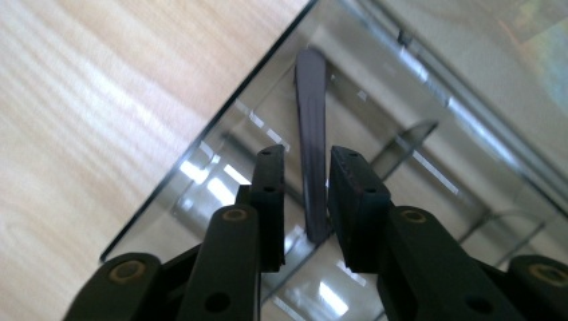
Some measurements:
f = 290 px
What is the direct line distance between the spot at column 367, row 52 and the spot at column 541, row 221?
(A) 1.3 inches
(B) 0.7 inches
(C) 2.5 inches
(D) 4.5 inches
D
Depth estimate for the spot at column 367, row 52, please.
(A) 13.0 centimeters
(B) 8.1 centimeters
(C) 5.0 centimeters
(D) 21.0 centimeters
A
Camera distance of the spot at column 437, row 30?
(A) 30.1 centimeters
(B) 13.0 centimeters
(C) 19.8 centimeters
B
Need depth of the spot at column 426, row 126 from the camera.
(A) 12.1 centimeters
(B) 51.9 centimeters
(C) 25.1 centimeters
A
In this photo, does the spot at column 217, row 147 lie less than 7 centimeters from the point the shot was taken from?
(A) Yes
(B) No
B
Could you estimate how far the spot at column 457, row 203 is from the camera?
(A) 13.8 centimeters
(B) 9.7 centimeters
A
